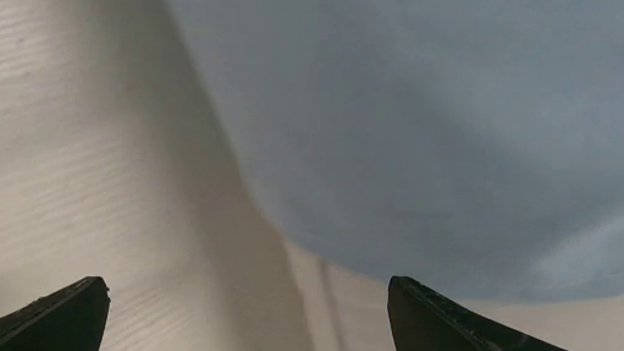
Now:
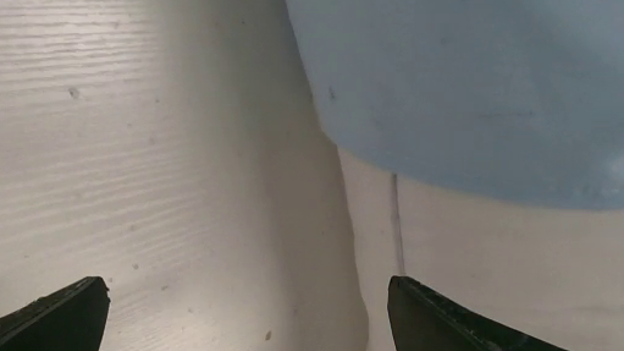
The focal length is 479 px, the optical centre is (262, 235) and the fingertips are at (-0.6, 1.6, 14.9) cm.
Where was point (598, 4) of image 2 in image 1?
[498, 101]
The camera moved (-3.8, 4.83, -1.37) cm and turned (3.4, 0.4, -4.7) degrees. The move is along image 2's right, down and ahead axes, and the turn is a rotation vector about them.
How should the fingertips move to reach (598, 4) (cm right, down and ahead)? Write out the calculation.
In image 1: (498, 101)
Lens distortion: small
With the camera's turn undone = (498, 101) rotated by (-3.4, -0.4, 4.7) degrees = (500, 151)
Disparity in y = 151 - 4 = 147 px
Pixels from centre = 151 - 235 = -84 px
Depth = (focal length * move down - pixels from centre * move ahead) / disparity = (479 * 4.83 - (-84) * (-1.37)) / 147 = (2313.57 - 115.08) / 147 = 2198.49 / 147 = 15.0 cm
Right of the camera ≈ 10.7 cm
Down from the camera ≈ -7.3 cm
Offset = (right, down, depth) - fingertips = (10.7, -7.3, 15.0) - (-0.6, 1.6, 14.9) = (11.3, -8.9, 0.1) cm
If I closed now, would that point be between the fingertips? no
